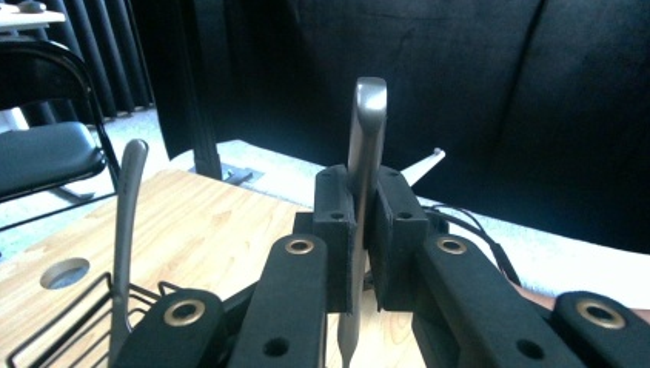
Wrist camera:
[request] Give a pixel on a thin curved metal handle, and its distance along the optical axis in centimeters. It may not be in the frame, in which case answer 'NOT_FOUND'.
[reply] (128, 199), 23.3 centimeters
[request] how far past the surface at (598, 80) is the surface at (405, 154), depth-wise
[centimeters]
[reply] approx. 35.4 centimeters
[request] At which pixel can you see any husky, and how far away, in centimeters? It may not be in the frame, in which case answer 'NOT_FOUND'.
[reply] NOT_FOUND
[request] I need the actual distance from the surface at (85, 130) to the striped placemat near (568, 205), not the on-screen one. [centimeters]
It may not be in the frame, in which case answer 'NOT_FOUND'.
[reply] NOT_FOUND
